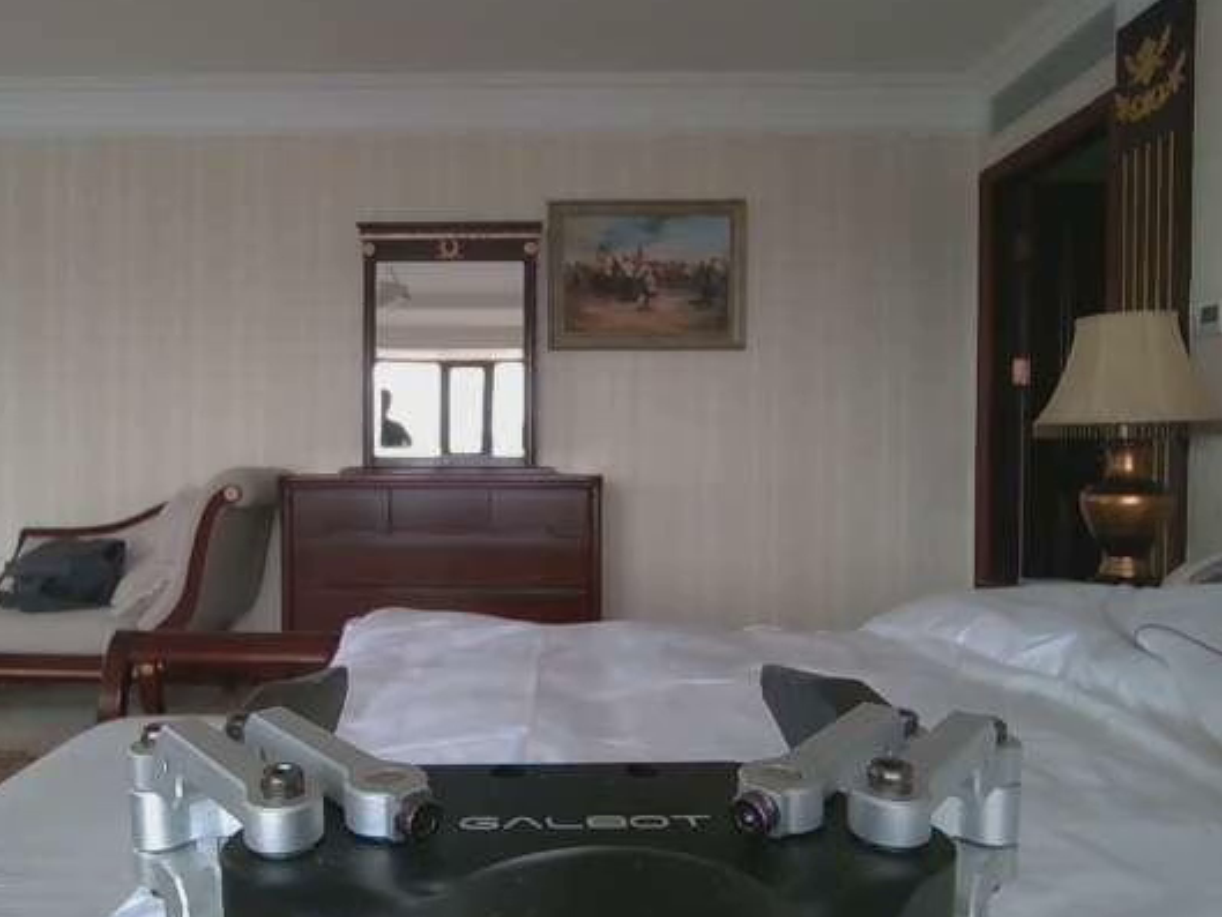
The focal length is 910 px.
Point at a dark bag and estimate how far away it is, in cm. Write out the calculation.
Position in the image: (70, 573)
Edge pixels: (1, 575), (121, 575)
Size in pixels = 121 − 1 = 120 px
Actual size ≈ 43.7 cm
Distance = focal length × actual size / size in pixels = 910 × 43.7 / 120 = 331.4 cm
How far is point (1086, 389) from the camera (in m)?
2.38
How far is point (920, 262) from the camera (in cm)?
369.6
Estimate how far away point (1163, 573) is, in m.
2.40
